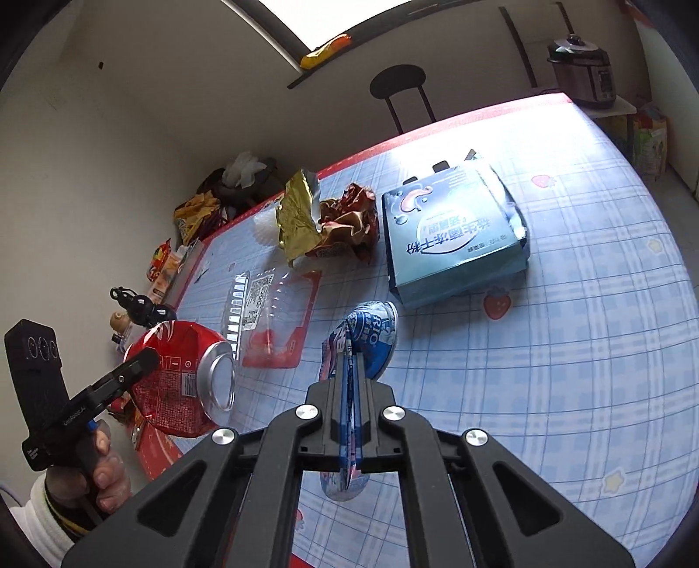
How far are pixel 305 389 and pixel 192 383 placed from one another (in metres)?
0.128

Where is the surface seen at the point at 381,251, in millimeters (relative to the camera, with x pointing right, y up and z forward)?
(40, 46, 313)

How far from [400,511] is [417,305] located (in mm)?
172

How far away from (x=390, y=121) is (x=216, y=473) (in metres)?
1.352

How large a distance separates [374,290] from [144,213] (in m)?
1.321

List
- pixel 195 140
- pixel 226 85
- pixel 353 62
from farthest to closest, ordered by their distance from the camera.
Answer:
pixel 195 140 → pixel 226 85 → pixel 353 62

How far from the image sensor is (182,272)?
2.641 ft

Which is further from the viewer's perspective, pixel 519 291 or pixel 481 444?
pixel 519 291

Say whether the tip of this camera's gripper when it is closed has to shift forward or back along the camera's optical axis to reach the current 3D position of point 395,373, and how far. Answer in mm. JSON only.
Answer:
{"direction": "forward", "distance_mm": 93}

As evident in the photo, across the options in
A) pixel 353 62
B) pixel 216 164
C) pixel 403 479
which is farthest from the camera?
pixel 216 164

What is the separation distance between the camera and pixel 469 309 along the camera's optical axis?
0.691ft

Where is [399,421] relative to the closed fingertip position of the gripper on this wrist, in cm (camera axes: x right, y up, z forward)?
(1.5, -0.4, -5.4)

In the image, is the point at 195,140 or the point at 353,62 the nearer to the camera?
the point at 353,62

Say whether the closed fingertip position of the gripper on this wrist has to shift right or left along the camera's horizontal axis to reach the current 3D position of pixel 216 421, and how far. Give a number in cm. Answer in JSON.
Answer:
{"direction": "left", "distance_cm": 9.9}

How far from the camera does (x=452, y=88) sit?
88.7 centimetres

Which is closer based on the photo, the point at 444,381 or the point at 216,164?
the point at 444,381

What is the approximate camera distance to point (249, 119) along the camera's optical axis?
1.107m

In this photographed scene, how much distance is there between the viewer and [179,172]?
3.972 feet

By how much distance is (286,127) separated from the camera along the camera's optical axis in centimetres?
114.1

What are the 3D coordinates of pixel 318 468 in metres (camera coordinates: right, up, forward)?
(-0.009, -0.053, 0.068)

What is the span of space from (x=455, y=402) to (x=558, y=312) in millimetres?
107

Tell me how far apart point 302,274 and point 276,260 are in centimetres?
10.2

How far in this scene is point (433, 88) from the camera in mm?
912

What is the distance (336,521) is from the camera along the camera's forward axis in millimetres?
169

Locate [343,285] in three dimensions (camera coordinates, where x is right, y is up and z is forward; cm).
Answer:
(-0.6, 0.6, 32.2)

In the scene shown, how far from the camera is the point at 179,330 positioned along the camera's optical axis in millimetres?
192

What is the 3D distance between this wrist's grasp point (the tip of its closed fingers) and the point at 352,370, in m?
0.016
